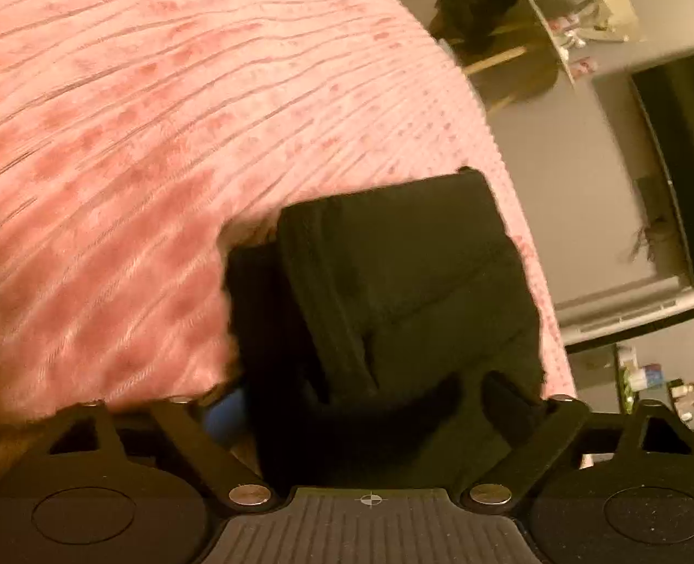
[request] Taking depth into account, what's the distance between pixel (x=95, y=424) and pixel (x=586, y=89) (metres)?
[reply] 2.24 meters
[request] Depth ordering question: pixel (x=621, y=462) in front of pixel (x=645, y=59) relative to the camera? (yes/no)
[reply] yes
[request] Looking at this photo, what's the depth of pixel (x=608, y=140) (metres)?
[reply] 1.68 meters
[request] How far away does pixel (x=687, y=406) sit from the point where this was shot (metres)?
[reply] 1.59 meters
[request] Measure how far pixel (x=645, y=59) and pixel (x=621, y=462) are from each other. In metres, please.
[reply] 2.22 meters
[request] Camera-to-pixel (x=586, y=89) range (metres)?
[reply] 1.64 meters
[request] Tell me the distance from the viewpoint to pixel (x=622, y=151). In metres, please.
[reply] 1.65 meters
